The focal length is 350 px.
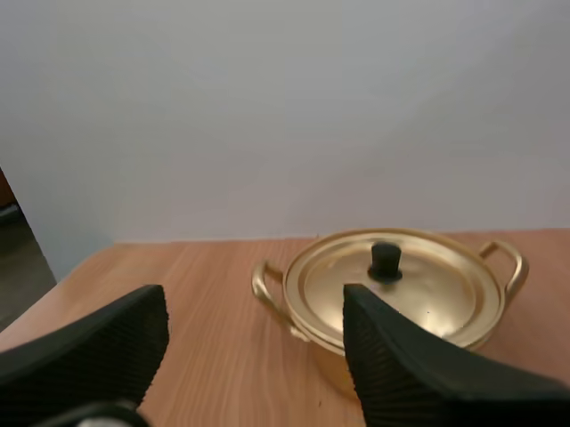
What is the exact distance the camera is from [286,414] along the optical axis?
0.832 feet

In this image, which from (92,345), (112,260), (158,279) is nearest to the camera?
(92,345)

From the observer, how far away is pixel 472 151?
444 mm

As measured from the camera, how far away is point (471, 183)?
0.46 m

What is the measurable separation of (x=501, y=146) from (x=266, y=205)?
0.32 meters

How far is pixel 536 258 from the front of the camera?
0.40 meters

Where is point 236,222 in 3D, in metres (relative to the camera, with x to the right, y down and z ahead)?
(-0.082, 0.015, 0.517)

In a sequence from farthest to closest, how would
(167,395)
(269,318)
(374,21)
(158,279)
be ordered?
(158,279) → (374,21) → (269,318) → (167,395)

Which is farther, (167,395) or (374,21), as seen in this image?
(374,21)

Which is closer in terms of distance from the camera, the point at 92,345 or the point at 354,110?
the point at 92,345

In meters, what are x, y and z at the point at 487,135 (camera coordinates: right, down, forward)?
(0.248, -0.098, 0.434)

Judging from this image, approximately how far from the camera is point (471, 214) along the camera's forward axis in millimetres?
476

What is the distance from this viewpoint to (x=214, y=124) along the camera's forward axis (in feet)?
1.49

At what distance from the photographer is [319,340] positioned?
9.23 inches

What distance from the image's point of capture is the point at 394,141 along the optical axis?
0.45 meters

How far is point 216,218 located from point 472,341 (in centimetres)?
38.4

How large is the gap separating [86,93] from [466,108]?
0.48 metres

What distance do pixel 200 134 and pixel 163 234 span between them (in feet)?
0.57

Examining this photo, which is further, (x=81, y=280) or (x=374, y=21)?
(x=81, y=280)

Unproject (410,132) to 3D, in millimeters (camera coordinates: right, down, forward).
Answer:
(151, -103, 440)

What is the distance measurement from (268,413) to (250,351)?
0.06 metres

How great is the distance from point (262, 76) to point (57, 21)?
25.0 cm

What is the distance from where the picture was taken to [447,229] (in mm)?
488
